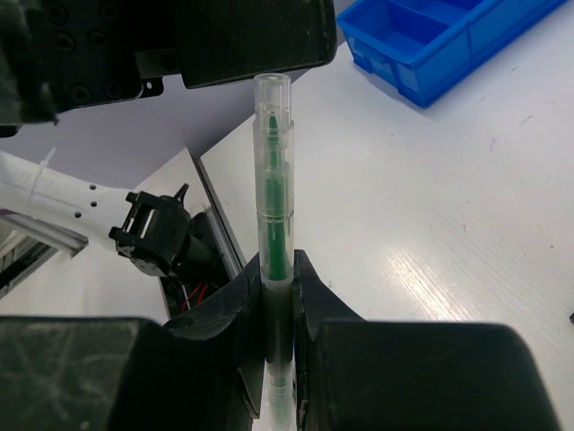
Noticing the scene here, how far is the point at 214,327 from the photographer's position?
0.233 ft

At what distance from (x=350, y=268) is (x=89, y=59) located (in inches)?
13.61

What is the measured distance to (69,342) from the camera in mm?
33

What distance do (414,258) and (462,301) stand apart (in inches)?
2.56

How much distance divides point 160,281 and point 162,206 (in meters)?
0.18

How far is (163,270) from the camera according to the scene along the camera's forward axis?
0.43 meters

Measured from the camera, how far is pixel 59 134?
594 mm

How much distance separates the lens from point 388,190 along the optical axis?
0.44 m

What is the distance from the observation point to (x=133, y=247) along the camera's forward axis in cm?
38.8

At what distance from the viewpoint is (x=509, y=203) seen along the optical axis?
1.191 feet

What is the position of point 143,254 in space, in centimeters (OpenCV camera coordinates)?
(-17.3, 4.7, 39.8)

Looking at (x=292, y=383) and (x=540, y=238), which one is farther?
(x=540, y=238)

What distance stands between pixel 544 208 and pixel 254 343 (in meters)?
0.36

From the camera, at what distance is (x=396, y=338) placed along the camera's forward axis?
0.03 meters

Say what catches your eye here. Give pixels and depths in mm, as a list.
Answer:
- bright blue divided plastic tray (448, 40): 419 mm

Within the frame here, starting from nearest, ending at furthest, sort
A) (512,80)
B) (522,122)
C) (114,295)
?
(522,122)
(512,80)
(114,295)

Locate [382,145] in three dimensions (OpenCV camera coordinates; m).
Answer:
(0.120, -0.093, 0.482)

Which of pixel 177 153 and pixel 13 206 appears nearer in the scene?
pixel 13 206
